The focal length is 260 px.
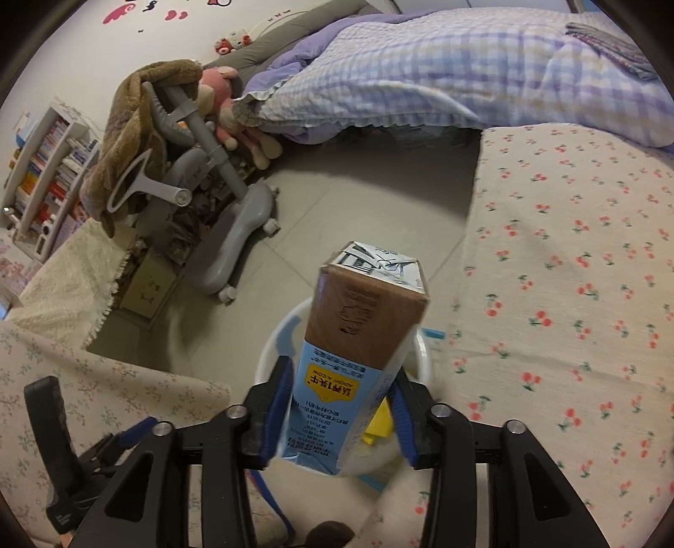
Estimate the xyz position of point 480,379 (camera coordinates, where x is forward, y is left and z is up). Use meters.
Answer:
(0.157, -0.099, -0.058)

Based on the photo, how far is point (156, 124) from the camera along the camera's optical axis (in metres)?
0.559

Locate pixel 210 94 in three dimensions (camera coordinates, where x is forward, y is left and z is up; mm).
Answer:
(894, 653, 1025)

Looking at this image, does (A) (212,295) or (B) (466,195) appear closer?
(B) (466,195)

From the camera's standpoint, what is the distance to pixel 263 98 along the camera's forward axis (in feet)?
2.860

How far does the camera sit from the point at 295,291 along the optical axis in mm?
783

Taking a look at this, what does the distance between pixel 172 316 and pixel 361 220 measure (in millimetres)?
1134

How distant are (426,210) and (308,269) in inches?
15.45

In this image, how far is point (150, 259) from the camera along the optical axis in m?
1.210

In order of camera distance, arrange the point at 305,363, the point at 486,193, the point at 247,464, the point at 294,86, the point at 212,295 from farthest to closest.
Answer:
1. the point at 212,295
2. the point at 294,86
3. the point at 486,193
4. the point at 305,363
5. the point at 247,464

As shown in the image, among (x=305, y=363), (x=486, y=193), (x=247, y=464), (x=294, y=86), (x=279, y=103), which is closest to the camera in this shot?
(x=247, y=464)

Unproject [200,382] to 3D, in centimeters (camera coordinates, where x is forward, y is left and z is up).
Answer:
(51.9, 32.1, -19.8)

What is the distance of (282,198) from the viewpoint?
3.700 ft

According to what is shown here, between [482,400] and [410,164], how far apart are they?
2.749ft

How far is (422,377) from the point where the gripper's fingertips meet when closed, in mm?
91

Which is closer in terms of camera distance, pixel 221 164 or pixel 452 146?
pixel 452 146

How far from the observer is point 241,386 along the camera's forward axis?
0.722m

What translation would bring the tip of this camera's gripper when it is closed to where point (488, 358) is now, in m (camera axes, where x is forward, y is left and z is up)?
(0.031, -0.106, -0.007)

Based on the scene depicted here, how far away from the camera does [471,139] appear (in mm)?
689

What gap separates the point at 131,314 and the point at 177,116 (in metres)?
1.191

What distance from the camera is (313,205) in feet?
3.142

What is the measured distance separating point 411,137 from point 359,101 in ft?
1.012

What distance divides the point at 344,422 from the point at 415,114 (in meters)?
0.608

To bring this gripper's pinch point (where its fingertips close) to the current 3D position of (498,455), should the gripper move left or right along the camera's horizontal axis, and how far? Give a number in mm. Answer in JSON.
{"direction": "right", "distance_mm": 49}

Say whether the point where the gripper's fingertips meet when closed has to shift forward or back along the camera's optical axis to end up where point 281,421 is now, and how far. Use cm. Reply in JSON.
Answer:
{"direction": "back", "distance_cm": 4.7}

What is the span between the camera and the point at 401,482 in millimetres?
152

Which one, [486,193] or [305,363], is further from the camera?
[486,193]
